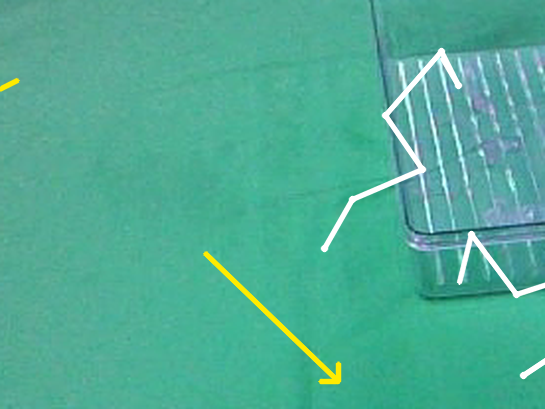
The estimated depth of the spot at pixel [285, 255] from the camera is 464 millimetres.
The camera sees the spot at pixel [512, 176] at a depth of 481 millimetres.
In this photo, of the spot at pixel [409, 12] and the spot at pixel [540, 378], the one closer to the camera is the spot at pixel [540, 378].
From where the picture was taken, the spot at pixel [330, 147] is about 512 millimetres away.
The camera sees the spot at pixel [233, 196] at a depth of 494 millimetres.
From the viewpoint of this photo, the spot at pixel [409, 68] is 548 millimetres away.
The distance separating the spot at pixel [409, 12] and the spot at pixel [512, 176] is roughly 116 millimetres.
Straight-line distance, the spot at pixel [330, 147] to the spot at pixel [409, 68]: 76 millimetres.
